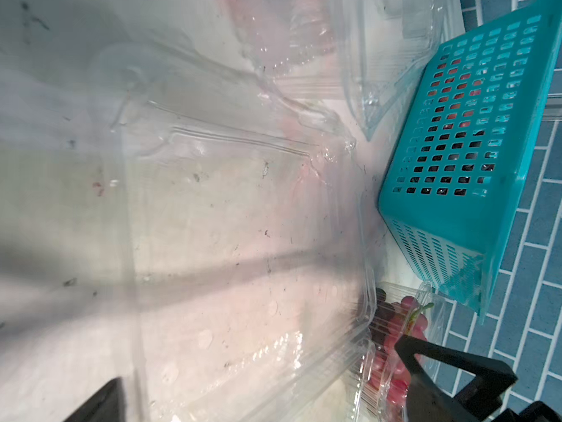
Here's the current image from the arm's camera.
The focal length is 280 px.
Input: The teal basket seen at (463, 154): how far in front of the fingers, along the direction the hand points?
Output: 17.5 centimeters
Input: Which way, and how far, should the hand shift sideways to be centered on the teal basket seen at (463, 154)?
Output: Right by 16.7 centimeters
